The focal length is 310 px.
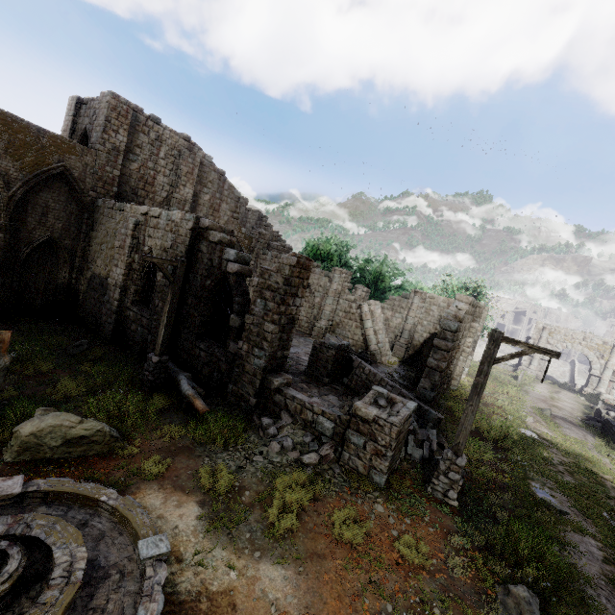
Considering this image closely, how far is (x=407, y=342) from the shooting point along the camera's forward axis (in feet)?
87.7

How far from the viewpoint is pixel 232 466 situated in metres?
7.65

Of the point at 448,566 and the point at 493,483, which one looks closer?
the point at 448,566

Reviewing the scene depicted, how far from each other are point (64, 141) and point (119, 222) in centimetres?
499

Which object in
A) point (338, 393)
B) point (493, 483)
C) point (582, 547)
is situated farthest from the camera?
point (338, 393)

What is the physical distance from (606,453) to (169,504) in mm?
19809

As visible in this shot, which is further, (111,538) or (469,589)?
(469,589)

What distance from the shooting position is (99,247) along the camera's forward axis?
17594mm

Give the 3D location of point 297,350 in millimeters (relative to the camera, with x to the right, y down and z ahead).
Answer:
(-654, 2773, 19938)

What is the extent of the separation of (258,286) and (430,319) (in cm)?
1969

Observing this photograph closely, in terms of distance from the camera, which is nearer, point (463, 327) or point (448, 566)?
point (448, 566)

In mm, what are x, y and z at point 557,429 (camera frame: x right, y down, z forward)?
(13852, 6726, 17016)

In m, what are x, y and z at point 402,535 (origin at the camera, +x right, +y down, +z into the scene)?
(2.07, 4.98, 6.71)

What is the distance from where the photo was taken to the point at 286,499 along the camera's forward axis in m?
6.67

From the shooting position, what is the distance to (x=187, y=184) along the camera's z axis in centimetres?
2238

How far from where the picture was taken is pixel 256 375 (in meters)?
10.6

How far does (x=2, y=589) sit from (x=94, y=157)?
67.0 ft

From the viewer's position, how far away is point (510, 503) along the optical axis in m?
8.96

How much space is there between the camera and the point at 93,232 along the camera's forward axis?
1806 cm

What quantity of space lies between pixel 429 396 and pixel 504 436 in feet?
12.2

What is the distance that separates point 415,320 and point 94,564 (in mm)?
25460

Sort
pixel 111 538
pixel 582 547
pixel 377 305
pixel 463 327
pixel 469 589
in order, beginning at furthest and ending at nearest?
pixel 377 305 → pixel 463 327 → pixel 582 547 → pixel 469 589 → pixel 111 538

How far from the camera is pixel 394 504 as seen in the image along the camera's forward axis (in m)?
7.70
